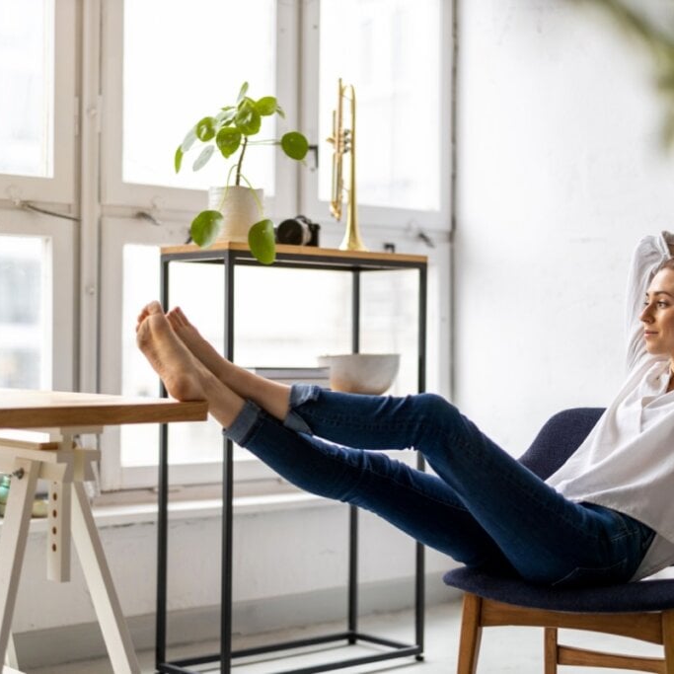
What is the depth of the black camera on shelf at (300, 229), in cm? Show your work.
Edges: (275, 231), (320, 231)
Real size ~ 11.5 cm
Apparent size = 320 - 275 = 45 px
Focal length ~ 1180 px
Depth = focal length * real size / apparent size = 1180 * 11.5 / 45 = 301.6 cm
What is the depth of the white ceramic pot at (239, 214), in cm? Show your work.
Edges: (236, 185), (236, 242)
Real size ~ 14.0 cm
Apparent size = 242 - 185 = 57 px
Depth = focal length * real size / apparent size = 1180 * 14.0 / 57 = 289.8 cm
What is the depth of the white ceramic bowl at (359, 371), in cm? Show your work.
Edges: (319, 362), (400, 362)
Real size ~ 20.4 cm
Apparent size = 400 - 319 = 81 px
Depth = focal length * real size / apparent size = 1180 * 20.4 / 81 = 297.2 cm
